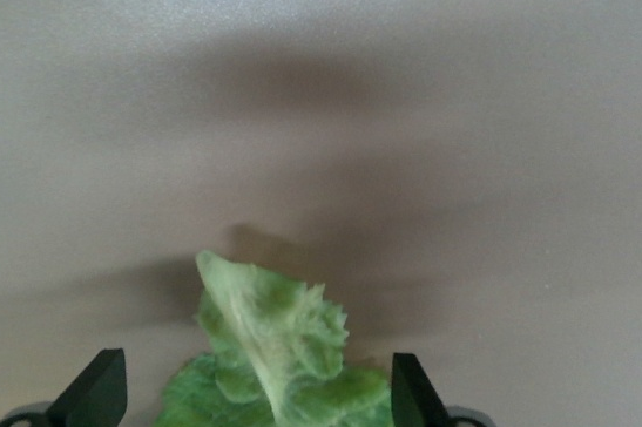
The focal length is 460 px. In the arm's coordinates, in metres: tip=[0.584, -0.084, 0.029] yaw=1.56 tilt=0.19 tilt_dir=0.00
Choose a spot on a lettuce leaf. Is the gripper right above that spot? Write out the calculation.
Lettuce leaf: at (268, 407)
Going straight down, the gripper lands at: (263, 352)
Error right in the image ~ -0.001 m
Error up in the image ~ -0.041 m
Image right, in the arm's axes = (cos(yaw), sin(yaw)) = (cos(1.56), sin(1.56)) = (0.011, 1.000)
Image up, in the arm's axes = (-sin(yaw), cos(yaw)) = (-1.000, 0.011)
Move = error right * image right + error up * image up = -0.001 * (0.011, 1.000) + (-0.041) * (-1.000, 0.011) = (0.041, -0.001) m
New position = tip + move = (0.584, -0.084) + (0.041, -0.001) = (0.625, -0.085) m
Distance to move = sqrt(0.041**2 + (-0.001)**2) = 0.041 m
Lined up (within 0.02 m)? 0.041 >= 0.02, so no
